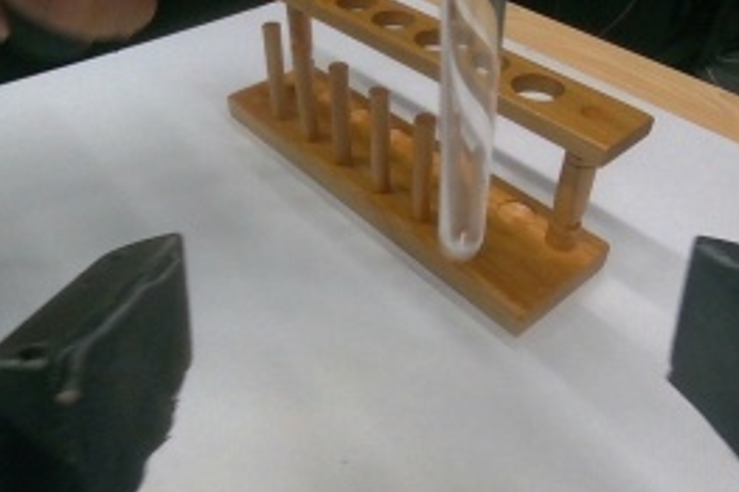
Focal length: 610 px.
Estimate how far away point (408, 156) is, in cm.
34.4
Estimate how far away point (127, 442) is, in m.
0.075
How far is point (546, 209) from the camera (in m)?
0.308
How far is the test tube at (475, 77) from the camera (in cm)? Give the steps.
Real size ~ 1.3 cm
Endpoints: (442, 75), (498, 79)
Apparent size = sqrt((498 - 442)**2 + (79 - 75)**2) = 56 px
Distance from the camera = focal length * real size / apparent size = 610 * 1.3 / 56 = 14.2 cm
